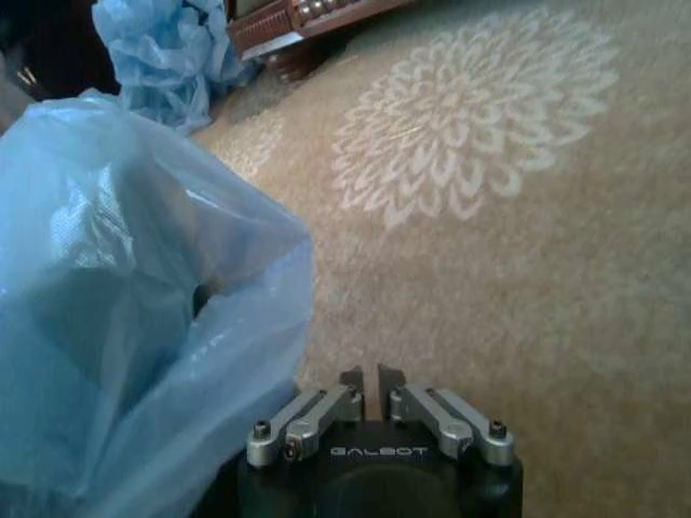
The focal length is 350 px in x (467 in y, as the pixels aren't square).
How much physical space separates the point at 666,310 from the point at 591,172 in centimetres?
14.8

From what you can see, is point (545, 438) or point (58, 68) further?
point (58, 68)

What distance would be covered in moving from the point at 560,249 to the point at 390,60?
1.803ft

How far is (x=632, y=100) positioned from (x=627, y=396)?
0.296m

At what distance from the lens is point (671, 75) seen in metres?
0.409

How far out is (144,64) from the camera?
3.651 ft

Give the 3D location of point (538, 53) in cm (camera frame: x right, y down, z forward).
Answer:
(29.7, -24.9, 54.8)

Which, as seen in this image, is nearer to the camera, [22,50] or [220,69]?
[220,69]

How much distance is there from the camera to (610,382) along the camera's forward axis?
272 millimetres

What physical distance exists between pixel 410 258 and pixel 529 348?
0.528 ft

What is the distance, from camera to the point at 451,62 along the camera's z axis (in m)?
0.656

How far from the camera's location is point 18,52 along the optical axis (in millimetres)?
1631

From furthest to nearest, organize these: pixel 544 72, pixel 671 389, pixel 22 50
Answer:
pixel 22 50, pixel 544 72, pixel 671 389

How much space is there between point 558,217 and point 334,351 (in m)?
0.268

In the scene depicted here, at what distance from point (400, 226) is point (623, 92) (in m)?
0.296

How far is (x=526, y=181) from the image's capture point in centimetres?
42.0

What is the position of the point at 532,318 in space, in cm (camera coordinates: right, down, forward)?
(17.2, 3.8, 32.7)

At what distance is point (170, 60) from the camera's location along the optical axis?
1.093 m

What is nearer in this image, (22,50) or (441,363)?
(441,363)

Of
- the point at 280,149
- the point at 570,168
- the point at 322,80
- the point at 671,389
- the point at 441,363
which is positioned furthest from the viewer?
the point at 322,80

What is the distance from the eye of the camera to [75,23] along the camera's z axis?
1682mm

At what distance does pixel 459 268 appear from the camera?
15.55 inches

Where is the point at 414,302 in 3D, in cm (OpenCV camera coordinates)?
(7.4, 3.2, 39.6)
